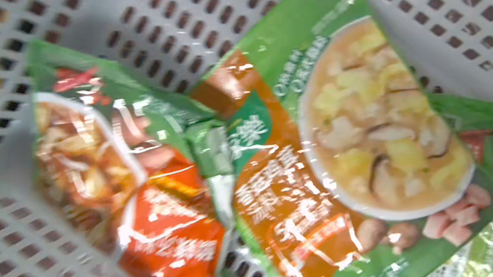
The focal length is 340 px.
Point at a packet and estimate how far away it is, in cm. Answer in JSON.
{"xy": [128, 148], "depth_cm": 18.0}
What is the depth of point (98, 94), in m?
0.176
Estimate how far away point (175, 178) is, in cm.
18.4
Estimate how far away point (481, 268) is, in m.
0.192
